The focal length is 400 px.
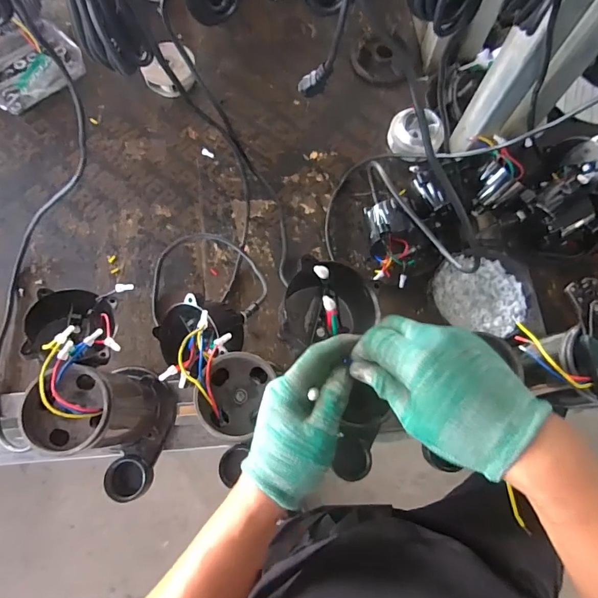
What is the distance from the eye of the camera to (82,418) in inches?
16.63

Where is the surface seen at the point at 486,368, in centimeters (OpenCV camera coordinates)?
(13.0, 4.8, 27.8)

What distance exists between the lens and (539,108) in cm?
57.2

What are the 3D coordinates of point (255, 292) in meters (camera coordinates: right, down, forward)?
(-0.069, -0.011, 0.639)

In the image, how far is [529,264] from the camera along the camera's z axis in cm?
68.4

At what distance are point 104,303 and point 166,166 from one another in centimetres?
32.6

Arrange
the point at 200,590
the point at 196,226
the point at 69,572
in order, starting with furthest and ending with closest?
1. the point at 69,572
2. the point at 196,226
3. the point at 200,590

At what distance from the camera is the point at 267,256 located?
668mm

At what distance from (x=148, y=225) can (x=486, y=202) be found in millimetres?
559

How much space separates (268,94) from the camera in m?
0.756

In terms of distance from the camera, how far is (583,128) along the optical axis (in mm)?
768

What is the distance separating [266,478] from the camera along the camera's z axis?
0.320 meters

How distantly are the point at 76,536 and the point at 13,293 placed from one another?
99.6 centimetres

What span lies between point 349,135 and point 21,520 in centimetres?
153.7

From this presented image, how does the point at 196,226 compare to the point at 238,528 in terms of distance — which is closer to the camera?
the point at 238,528

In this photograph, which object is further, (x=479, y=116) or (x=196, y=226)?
(x=196, y=226)

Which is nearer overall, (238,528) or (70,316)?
(238,528)

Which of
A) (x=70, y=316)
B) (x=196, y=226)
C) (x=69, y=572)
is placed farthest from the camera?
(x=69, y=572)

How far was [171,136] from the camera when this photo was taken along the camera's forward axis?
2.385 ft

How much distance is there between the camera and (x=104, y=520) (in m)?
1.266

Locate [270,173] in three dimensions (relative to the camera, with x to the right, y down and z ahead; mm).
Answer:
(-51, -220, 706)

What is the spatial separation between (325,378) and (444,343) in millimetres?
106

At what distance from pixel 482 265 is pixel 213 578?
1.804 ft
